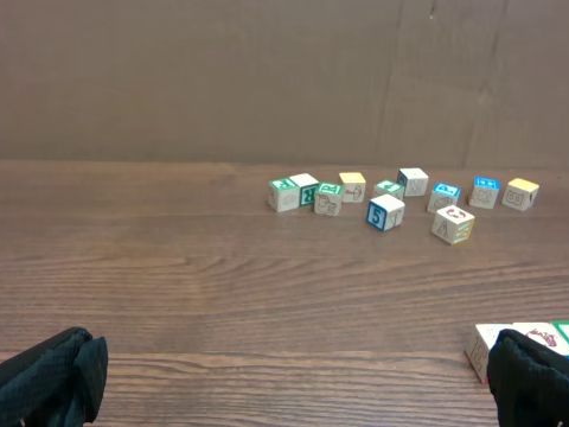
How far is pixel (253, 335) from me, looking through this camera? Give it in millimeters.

315mm

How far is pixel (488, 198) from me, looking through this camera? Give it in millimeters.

507mm

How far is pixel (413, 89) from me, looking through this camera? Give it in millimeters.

580mm

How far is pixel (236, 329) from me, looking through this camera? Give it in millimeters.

321mm

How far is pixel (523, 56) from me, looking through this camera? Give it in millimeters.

557mm

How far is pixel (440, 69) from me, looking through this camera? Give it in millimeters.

566mm

